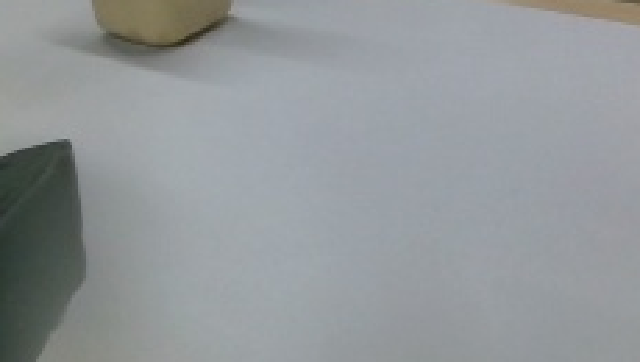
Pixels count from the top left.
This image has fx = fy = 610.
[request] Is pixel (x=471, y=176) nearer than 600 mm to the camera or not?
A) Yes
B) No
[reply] A)
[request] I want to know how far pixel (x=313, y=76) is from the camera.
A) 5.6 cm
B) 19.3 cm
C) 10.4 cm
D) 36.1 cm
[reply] D)
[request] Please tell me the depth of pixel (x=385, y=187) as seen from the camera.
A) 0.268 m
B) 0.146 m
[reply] A)
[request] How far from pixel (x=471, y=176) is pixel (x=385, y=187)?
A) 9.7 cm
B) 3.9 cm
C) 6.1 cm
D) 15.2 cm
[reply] B)
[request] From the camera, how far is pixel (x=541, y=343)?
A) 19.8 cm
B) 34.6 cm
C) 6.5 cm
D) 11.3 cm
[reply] A)
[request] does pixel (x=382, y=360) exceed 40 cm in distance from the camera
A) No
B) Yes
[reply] A)
